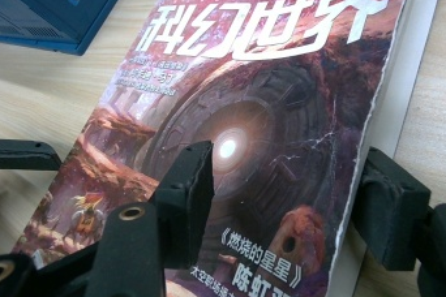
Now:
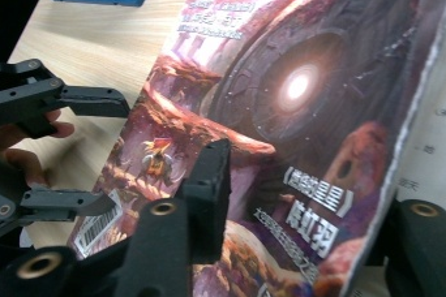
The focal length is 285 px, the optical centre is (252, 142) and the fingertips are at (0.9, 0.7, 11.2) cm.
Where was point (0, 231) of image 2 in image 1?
out of view
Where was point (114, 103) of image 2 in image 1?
[42, 158]
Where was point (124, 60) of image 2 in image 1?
[60, 108]
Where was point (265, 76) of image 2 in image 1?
[196, 133]
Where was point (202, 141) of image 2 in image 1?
[135, 195]
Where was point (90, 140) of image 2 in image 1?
[15, 194]
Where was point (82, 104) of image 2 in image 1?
[5, 159]
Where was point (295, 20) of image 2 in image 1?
[223, 83]
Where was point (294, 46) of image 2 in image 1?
[222, 107]
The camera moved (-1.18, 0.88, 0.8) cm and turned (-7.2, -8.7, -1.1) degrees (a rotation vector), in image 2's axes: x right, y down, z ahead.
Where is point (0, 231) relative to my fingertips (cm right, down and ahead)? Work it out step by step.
Same point in image 1: out of view, so can't triangulate
Depth: about 15.1 cm
Right of the camera = (x - centre x) * depth / focal length = (0 - 252) * 15.1 / 285 = -13.4 cm
Down from the camera = (y - centre y) * depth / focal length = (231 - 142) * 15.1 / 285 = 4.7 cm
Offset = (right, down, depth) - fingertips = (-13.4, 4.7, 15.1) - (0.9, 0.7, 11.2) = (-14.3, 4.0, 3.9) cm
Between the fingers? no
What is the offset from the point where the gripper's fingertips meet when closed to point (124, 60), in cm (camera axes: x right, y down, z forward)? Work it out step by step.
Same point in image 1: (60, 108)
Lens distortion: small, but the parallax is too slight for a reliable depth
Depth: about 23.5 cm
Right of the camera = (x - centre x) * depth / focal length = (124 - 252) * 23.5 / 285 = -10.6 cm
Down from the camera = (y - centre y) * depth / focal length = (60 - 142) * 23.5 / 285 = -6.8 cm
Offset = (right, down, depth) - fingertips = (-10.6, -6.8, 23.5) - (0.9, 0.7, 11.2) = (-11.5, -7.5, 12.3) cm
Between the fingers? no
